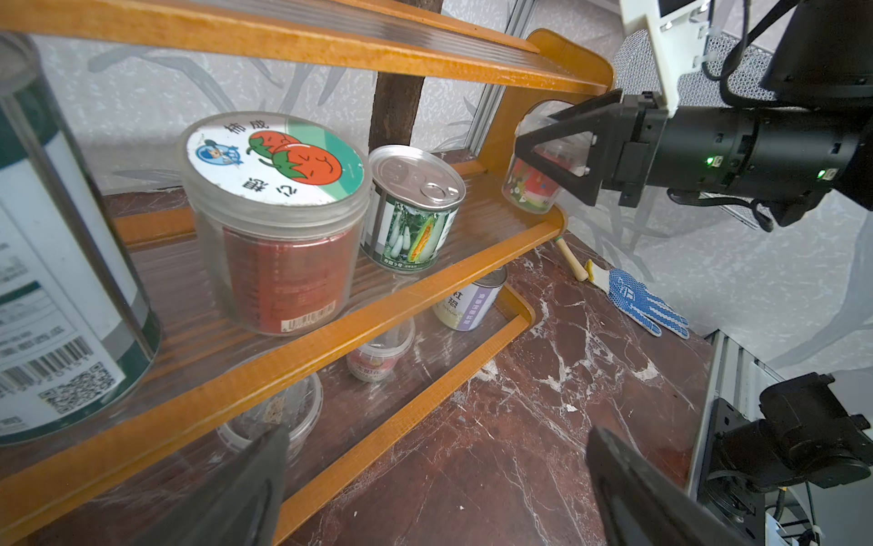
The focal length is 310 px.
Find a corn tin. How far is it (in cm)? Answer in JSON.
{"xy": [410, 213], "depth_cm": 20.8}
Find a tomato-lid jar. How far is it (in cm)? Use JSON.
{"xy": [275, 227], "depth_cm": 12.7}
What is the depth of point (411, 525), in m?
0.266
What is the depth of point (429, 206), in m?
0.204
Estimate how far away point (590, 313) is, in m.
0.548
